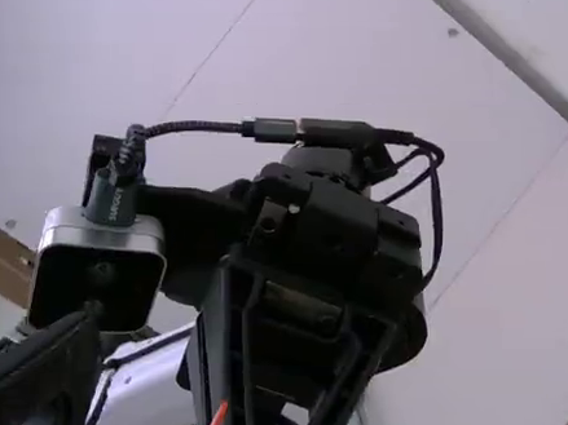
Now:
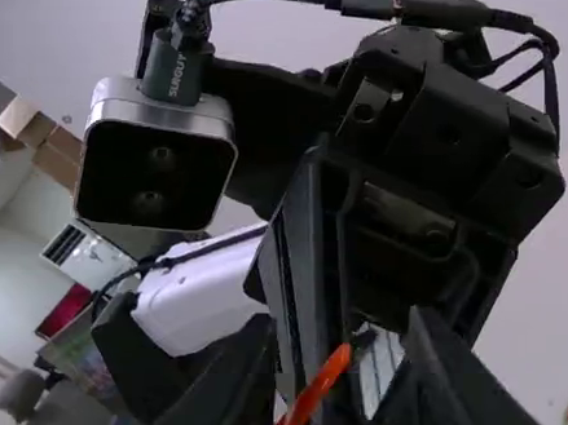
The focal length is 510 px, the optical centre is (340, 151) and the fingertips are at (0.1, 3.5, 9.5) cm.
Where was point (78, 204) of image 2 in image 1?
[30, 317]
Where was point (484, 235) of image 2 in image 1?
[366, 318]
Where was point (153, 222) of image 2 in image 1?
[94, 327]
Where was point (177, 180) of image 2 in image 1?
[116, 289]
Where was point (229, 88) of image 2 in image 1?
[159, 209]
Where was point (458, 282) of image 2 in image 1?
[346, 357]
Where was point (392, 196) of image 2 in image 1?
[290, 292]
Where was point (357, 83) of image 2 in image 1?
[261, 201]
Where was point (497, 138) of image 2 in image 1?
[369, 240]
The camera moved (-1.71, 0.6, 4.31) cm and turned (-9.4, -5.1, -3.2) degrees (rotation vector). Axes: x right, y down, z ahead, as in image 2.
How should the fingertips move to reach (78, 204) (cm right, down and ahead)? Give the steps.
Same point in image 1: (30, 317)
Lens distortion: small, but there's too little parallax to triangulate reliably
Estimated depth ~ 15.0 cm
Right of the camera = (x - centre x) * depth / focal length = (78 - 340) * 15.0 / 510 = -7.7 cm
Down from the camera = (y - centre y) * depth / focal length = (204 - 151) * 15.0 / 510 = 1.6 cm
Offset = (right, down, depth) - fingertips = (-7.7, 1.6, 15.0) - (0.1, 3.5, 9.5) = (-7.8, -1.9, 5.5) cm
If I closed now, would that point be between the fingertips? no
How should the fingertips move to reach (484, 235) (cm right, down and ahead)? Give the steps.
Same point in image 1: (366, 318)
Lens distortion: small
Without the rotation = (366, 318) rotated by (9.4, 5.1, 3.2) degrees = (403, 233)
Disparity in x = 403 - 484 = -81 px
Pixels from centre = 403 - 340 = 63 px
Depth = (focal length * move right - pixels from centre * move ahead) / disparity = (510 * (-1.71) - 63 * 4.31) / (-81) = (-872.1 - 271.53) / (-81) = -1143.63 / (-81) = 14.1 cm
Right of the camera = (x - centre x) * depth / focal length = (484 - 340) * 14.1 / 510 = 4.0 cm
Down from the camera = (y - centre y) * depth / focal length = (235 - 151) * 14.1 / 510 = 2.3 cm
Offset = (right, down, depth) - fingertips = (4.0, 2.3, 14.1) - (0.1, 3.5, 9.5) = (3.9, -1.2, 4.6) cm
If I closed now, would that point be between the fingertips? no
